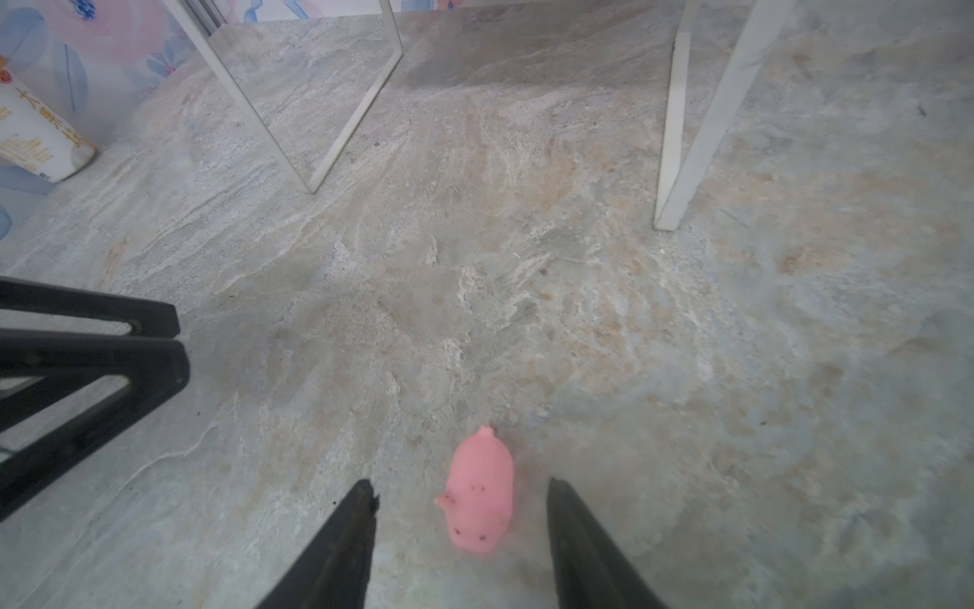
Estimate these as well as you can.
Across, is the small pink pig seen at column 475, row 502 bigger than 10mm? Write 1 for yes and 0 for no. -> 1
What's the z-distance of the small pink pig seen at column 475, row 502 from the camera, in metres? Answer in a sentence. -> Seen from the camera, the small pink pig seen at column 475, row 502 lies at a depth of 0.149m.
